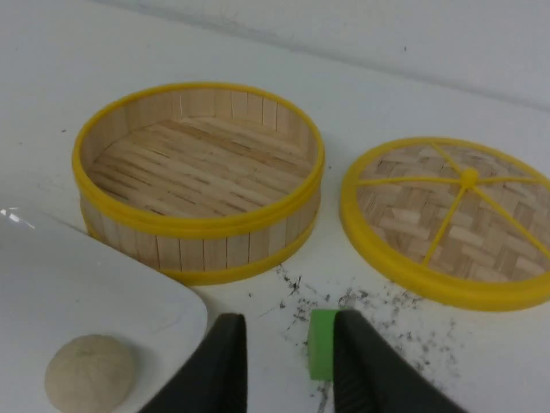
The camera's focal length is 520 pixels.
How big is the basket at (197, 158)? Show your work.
Actual size: about 19.6 cm
Opposite edges: (77, 183), (319, 183)
Size in pixels = 319 - 77 = 242 px
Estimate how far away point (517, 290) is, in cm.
40.9
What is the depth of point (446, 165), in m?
0.498
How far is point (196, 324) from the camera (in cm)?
36.5
